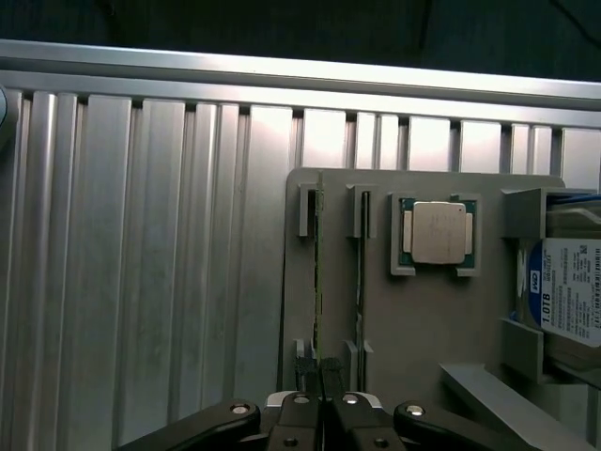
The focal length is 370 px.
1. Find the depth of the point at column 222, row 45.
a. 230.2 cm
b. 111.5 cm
b
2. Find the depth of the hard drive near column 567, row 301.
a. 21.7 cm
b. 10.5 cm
a
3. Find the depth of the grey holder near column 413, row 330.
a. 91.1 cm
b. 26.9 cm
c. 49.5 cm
b
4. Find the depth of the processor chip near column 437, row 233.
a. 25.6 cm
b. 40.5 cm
a
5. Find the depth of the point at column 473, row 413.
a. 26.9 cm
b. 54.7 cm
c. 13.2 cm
a
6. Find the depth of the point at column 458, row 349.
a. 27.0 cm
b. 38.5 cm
a
